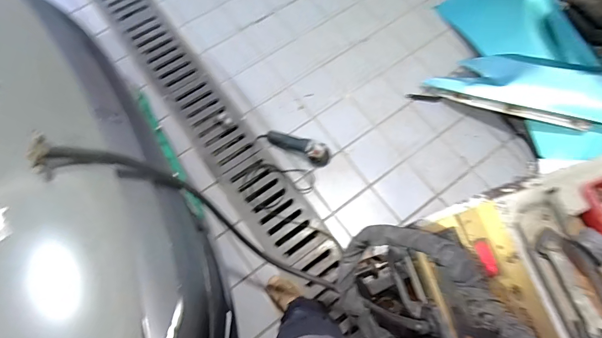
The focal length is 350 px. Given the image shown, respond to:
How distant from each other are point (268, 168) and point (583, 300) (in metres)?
1.198

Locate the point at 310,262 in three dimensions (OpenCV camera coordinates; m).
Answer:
(0.040, 0.393, 1.467)

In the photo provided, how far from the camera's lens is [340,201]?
60.07 inches

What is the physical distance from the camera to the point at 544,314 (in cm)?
55.6

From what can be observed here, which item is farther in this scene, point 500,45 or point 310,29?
point 310,29

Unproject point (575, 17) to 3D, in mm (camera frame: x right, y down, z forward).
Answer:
(1185, -655, 1512)

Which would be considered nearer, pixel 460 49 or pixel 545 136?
pixel 545 136

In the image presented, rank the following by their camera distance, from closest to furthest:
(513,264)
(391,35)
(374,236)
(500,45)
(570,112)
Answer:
(513,264) → (374,236) → (570,112) → (500,45) → (391,35)

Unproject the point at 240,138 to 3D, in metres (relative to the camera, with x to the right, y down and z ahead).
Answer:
(-0.284, -0.143, 1.673)

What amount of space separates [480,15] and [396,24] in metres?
0.392

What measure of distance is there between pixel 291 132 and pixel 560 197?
3.930ft

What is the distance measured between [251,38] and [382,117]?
0.797 meters

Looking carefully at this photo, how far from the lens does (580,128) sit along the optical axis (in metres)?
1.411

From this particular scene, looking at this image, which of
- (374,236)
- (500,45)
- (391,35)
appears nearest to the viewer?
(374,236)

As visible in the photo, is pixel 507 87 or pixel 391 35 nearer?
pixel 507 87

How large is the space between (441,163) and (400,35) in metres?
0.713

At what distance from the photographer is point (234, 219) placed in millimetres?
1498

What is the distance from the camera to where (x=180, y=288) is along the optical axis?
2.295 feet

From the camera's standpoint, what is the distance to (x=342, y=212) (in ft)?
4.968

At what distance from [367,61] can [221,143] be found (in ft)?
2.723

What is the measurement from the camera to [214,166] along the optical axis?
5.443ft

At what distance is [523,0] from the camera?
1.569 m

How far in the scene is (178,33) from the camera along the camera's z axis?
5.739 feet
